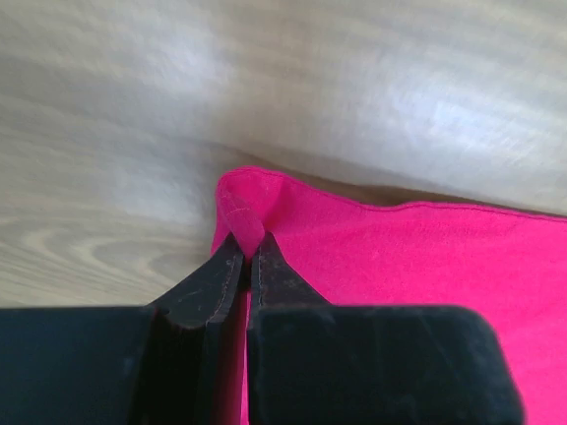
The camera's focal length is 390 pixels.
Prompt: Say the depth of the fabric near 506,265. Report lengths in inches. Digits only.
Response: 7.2

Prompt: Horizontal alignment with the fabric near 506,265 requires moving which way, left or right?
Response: right

